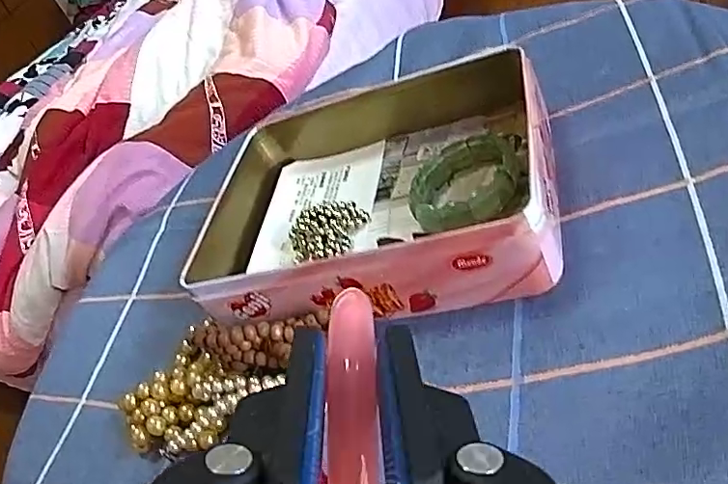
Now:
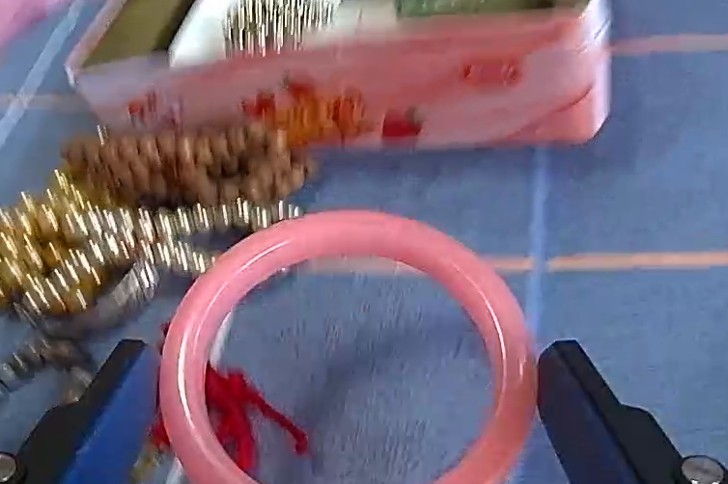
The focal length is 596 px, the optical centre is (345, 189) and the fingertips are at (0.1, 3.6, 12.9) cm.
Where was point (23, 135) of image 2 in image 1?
[133, 323]
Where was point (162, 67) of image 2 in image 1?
[251, 274]
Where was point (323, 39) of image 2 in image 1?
[362, 246]
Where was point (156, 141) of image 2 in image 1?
[256, 329]
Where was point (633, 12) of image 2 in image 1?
[582, 184]
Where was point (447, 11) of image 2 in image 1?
[447, 210]
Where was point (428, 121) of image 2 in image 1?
[438, 296]
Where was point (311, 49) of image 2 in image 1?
[354, 256]
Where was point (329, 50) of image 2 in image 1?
[366, 256]
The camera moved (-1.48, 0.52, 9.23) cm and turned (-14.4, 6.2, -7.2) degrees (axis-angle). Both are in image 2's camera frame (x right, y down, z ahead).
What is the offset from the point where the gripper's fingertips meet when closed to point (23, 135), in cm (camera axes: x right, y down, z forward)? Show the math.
In image 1: (133, 323)
Lens distortion: too large to triangulate
Depth by eye ≈ 27.9 cm
Right of the camera ≈ -16.9 cm
Down from the camera ≈ -2.8 cm
Offset = (right, down, depth) - fingertips = (-16.9, -2.8, 27.9) - (0.1, 3.6, 12.9) = (-17.0, -6.4, 15.0) cm
If I closed now, would that point be between the fingertips? no
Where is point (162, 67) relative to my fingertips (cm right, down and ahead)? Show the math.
In image 1: (251, 274)
Lens distortion: too large to triangulate
Depth by eye ≈ 20.2 cm
Right of the camera ≈ -6.5 cm
Down from the camera ≈ -4.3 cm
Offset = (right, down, depth) - fingertips = (-6.5, -4.3, 20.2) - (0.1, 3.6, 12.9) = (-6.6, -7.9, 7.3) cm
If I closed now, would that point be between the fingertips? no
